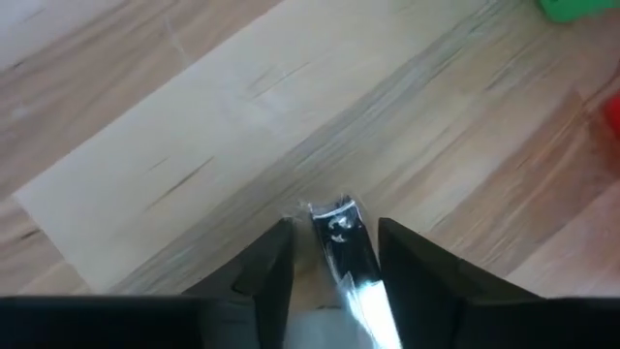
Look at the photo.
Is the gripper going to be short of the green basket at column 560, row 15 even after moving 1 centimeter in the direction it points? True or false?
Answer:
true
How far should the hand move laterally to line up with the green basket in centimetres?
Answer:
right by 7.8 centimeters
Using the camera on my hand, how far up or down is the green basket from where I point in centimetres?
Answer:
up by 7.2 centimeters
